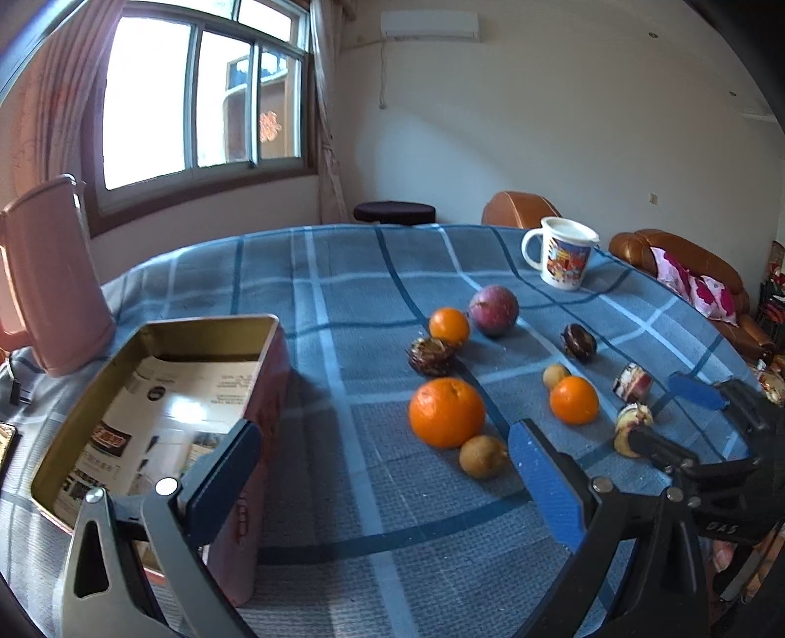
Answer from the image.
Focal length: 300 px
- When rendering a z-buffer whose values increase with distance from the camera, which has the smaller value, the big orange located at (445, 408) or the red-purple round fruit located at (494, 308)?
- the big orange
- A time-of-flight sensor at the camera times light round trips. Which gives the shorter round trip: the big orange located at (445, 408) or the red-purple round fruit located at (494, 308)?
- the big orange
